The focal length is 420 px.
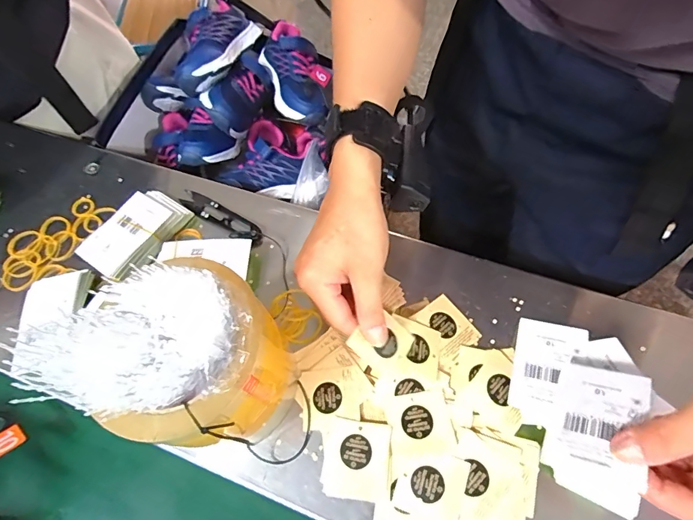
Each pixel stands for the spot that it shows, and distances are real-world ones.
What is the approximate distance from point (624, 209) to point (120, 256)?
46.8cm

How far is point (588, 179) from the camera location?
0.41 m

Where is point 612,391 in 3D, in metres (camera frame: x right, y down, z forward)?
(0.163, 0.080, 0.255)

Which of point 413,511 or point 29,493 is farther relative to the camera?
point 29,493

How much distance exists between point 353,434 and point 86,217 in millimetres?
346

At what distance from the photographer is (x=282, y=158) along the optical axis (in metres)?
0.50

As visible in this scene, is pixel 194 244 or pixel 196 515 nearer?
pixel 196 515

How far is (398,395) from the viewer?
31.4 cm

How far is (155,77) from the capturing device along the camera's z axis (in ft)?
1.89

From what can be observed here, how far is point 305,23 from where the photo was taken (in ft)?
5.58

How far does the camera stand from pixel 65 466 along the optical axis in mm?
329

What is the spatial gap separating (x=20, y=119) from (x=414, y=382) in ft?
1.90

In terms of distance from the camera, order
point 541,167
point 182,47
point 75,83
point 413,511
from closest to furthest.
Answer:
point 413,511, point 541,167, point 75,83, point 182,47

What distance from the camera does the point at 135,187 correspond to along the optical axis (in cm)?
45.9

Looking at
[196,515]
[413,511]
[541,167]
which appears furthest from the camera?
[541,167]

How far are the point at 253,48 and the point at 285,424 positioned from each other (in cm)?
50.6

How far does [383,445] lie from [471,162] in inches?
13.63

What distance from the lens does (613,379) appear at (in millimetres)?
262

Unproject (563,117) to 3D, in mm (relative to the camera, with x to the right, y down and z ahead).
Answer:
(199, -130, 383)

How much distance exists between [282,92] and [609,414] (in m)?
0.47

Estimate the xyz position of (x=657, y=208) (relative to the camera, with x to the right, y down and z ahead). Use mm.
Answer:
(288, -47, 385)

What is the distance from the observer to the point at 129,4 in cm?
100.3

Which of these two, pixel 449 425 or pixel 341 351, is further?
pixel 341 351
